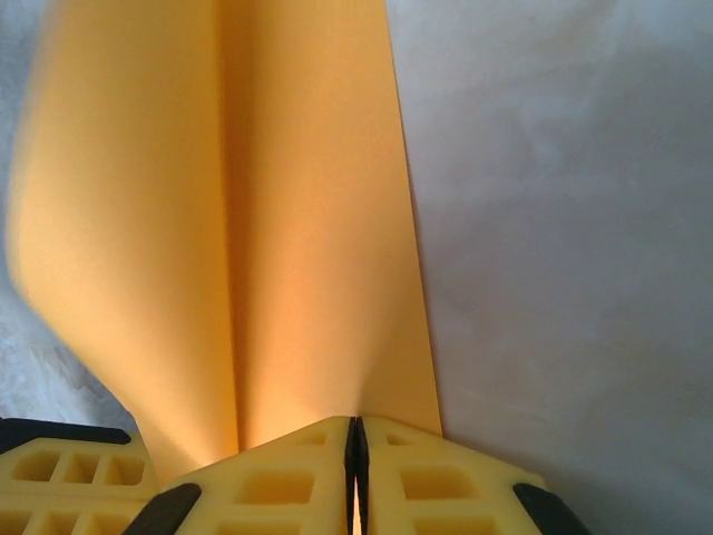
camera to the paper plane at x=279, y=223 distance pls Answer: 9.4 centimetres
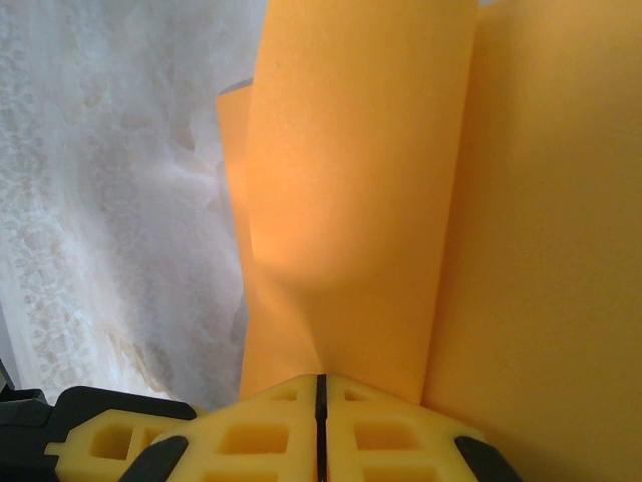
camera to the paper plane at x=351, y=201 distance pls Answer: 7.1 centimetres
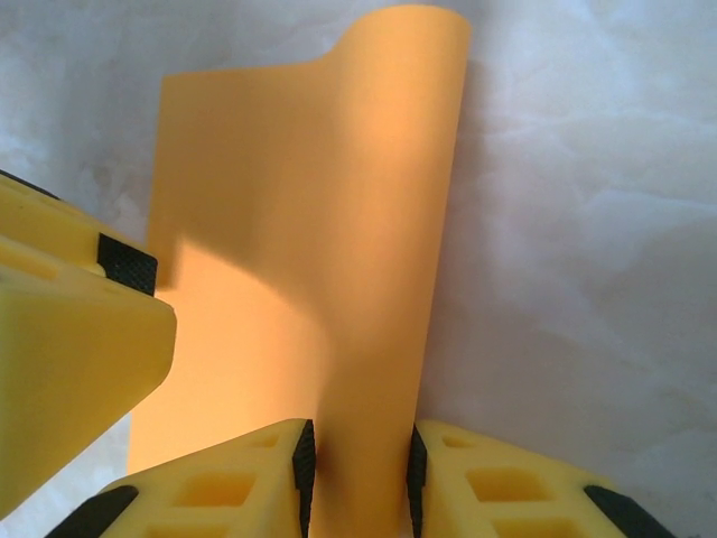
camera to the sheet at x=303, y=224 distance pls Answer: 10.3 centimetres
